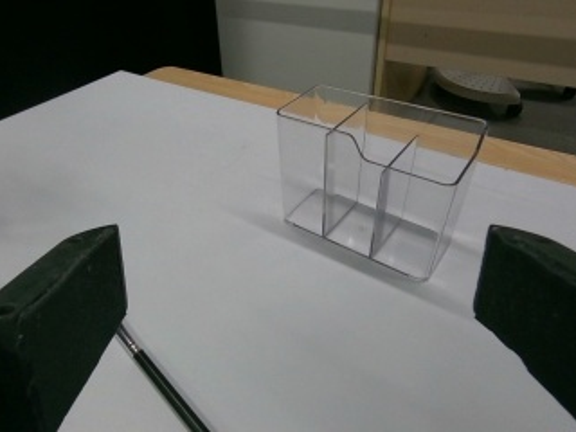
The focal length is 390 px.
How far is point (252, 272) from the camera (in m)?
0.294
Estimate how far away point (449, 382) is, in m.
0.219
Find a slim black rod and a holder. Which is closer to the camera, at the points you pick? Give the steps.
Slim black rod: pixel (180, 407), depth ≈ 21.6 cm
Holder: pixel (382, 148), depth ≈ 29.0 cm
Compare the depths: 21.6 < 29.0
Closer to the camera: slim black rod
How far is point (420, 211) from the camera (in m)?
0.241
